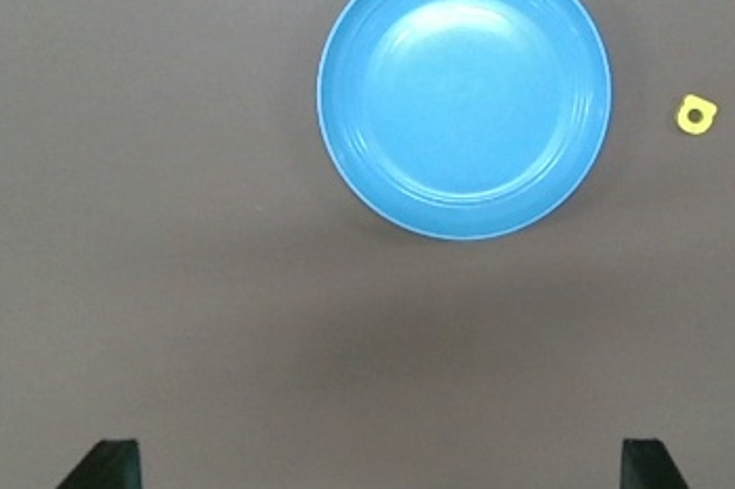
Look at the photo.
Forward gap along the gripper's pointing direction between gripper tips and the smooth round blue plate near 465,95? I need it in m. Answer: The smooth round blue plate near 465,95: 0.41 metres.
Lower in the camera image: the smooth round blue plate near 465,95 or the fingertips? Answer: In the camera image, the fingertips appear lower than the smooth round blue plate near 465,95.
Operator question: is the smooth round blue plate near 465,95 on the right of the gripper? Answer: yep
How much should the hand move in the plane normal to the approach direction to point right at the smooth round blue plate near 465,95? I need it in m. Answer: It's 0.03 metres to the right and 0.06 metres up in the gripper's frame.
